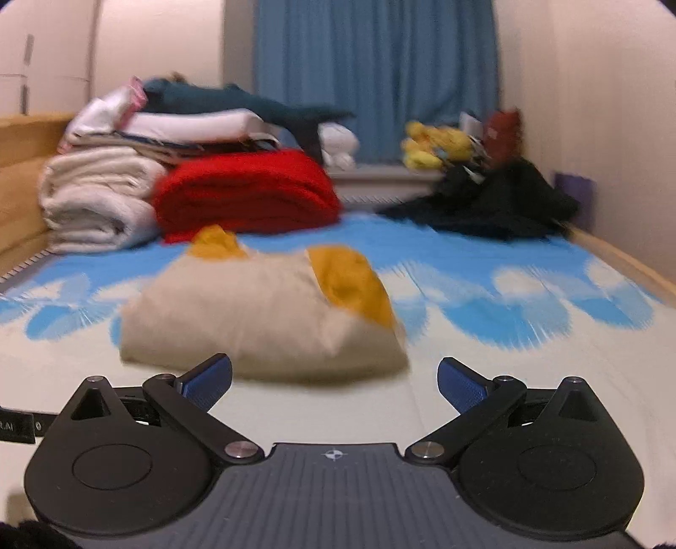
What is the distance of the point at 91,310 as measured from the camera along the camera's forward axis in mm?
470

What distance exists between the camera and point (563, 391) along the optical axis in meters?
0.07

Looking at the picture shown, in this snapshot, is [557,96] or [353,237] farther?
[557,96]

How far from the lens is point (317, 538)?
3.6 centimetres

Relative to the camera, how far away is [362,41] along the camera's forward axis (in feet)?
5.44

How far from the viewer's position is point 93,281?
0.61 m

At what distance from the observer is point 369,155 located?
1906mm

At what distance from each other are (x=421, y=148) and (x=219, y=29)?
3.834ft

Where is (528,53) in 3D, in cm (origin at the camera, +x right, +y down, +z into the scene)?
(104.2, -127.6, 112.5)

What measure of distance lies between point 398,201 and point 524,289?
69.2 cm

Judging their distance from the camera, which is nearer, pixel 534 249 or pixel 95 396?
pixel 95 396

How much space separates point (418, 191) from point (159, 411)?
54.80 inches

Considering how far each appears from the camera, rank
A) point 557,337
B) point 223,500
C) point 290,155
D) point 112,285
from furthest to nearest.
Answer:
point 290,155
point 112,285
point 557,337
point 223,500

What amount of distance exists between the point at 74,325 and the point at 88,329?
0.05m

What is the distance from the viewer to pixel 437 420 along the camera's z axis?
0.26 metres

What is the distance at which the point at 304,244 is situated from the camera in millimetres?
802

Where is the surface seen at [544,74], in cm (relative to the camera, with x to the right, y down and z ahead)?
(106.3, -109.4, 107.9)

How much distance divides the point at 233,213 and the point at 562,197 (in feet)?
3.47

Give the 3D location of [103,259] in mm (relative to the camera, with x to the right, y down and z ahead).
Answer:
(-725, -84, 777)

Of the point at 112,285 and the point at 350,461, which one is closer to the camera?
the point at 350,461

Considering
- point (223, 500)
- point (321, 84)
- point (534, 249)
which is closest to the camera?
point (223, 500)

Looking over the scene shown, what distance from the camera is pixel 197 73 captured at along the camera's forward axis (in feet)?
3.72

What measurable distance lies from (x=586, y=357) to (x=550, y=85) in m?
1.53
